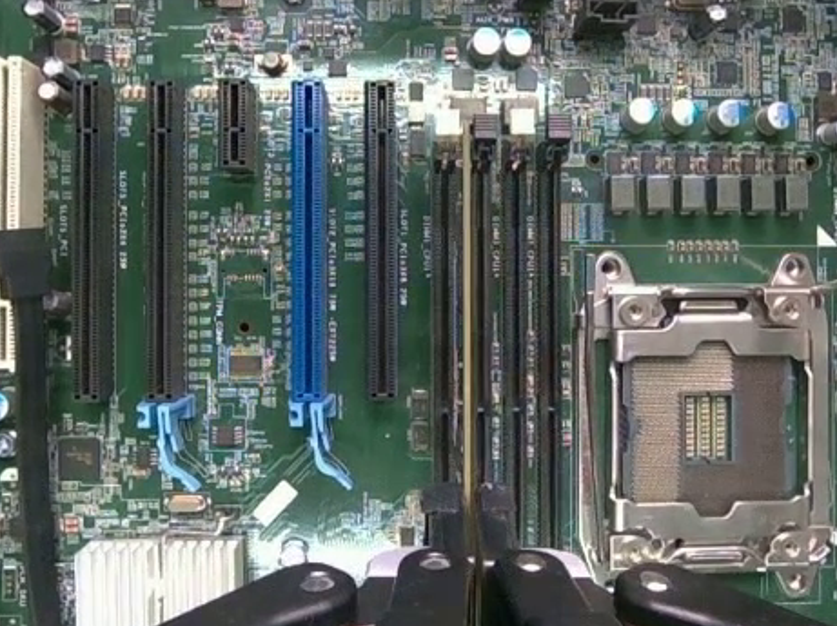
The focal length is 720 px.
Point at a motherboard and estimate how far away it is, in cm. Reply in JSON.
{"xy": [400, 229], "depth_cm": 20.9}
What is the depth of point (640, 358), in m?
0.208
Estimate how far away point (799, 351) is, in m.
0.209
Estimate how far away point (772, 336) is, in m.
0.208
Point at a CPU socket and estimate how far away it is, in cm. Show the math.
Location: (718, 456)
Opposite edges: (708, 285), (718, 570)
Size in pixels = √((718 − 708)² + (570 − 285)²) = 285 px
Actual size ≈ 8.3 cm
Distance = focal length × actual size / size in pixels = 720 × 8.3 / 285 = 21.0 cm
